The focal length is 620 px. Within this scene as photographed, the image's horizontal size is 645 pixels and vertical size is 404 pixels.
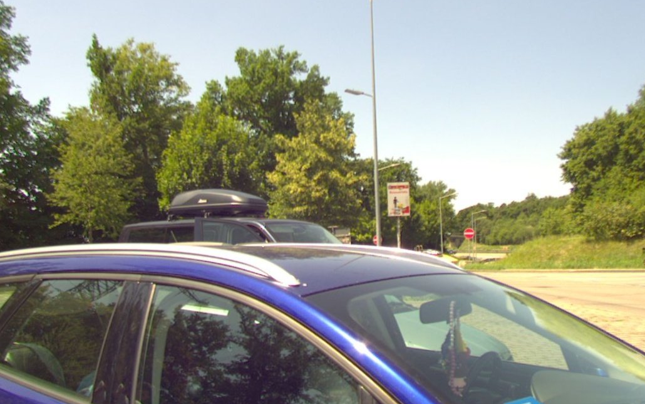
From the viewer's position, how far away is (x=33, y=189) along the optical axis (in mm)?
41268

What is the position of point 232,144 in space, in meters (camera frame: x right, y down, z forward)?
(-5.34, -3.24, 36.68)

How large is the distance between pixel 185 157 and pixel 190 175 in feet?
3.23

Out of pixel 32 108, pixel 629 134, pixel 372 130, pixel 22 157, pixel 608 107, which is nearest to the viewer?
pixel 372 130

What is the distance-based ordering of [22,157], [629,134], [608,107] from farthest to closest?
[608,107] → [629,134] → [22,157]

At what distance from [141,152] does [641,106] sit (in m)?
44.5

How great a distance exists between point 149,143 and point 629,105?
37493 mm

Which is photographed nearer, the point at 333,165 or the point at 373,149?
the point at 333,165

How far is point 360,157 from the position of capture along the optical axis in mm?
24734

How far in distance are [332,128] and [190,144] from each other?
47.5ft

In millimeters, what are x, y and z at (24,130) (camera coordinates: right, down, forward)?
(-19667, -4555, 40249)

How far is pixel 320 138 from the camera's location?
961 inches

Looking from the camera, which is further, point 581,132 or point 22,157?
point 581,132

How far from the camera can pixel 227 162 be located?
35733 millimetres

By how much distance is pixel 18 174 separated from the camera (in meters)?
36.4

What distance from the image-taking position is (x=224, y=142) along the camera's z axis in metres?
36.4

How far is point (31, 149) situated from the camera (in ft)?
124

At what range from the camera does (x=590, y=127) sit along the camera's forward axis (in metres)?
51.9

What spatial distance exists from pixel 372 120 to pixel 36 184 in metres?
20.8

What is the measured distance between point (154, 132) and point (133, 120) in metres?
6.05

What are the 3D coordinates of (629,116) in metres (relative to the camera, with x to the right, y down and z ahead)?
(23.98, -6.40, 51.33)

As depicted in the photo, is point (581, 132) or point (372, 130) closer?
point (372, 130)

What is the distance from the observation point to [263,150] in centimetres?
6886
